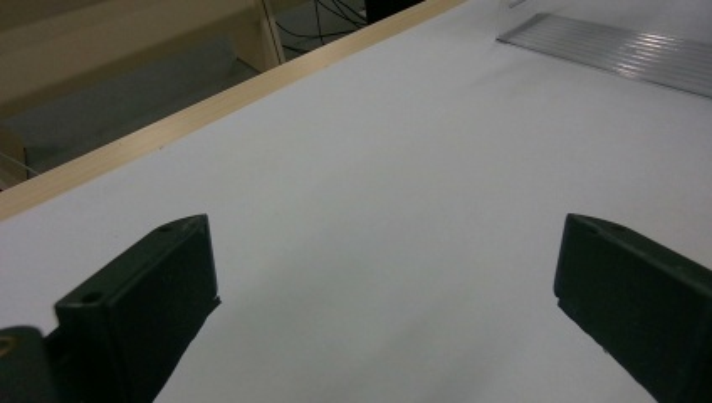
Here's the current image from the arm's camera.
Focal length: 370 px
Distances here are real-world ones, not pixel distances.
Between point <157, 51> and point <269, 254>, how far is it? 1.49 m.
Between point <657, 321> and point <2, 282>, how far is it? 0.36 m.
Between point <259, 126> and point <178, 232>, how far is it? 0.29 m.
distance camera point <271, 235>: 0.26 m.
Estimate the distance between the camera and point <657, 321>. 0.07 m.
